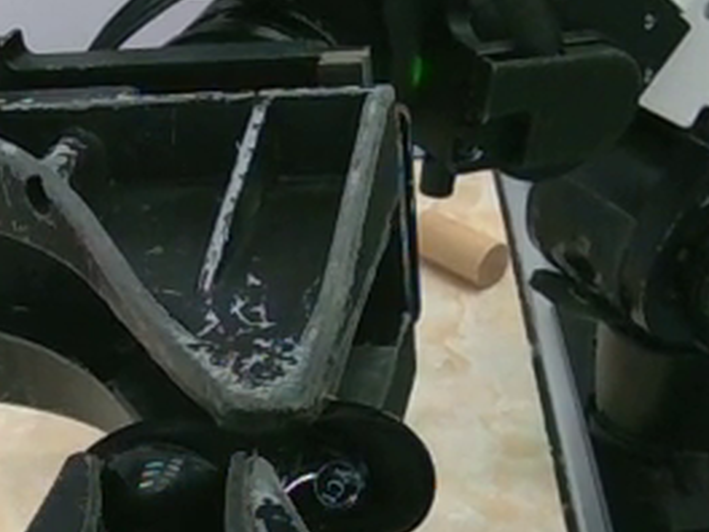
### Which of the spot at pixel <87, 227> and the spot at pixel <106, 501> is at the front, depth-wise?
the spot at pixel <106, 501>

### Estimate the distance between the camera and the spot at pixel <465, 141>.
about 0.327 m

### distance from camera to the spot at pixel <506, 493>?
about 0.494 m

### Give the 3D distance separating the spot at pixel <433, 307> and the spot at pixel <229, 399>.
about 0.445 m

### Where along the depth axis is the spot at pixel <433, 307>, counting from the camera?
about 0.599 m

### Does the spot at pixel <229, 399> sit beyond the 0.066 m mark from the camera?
yes

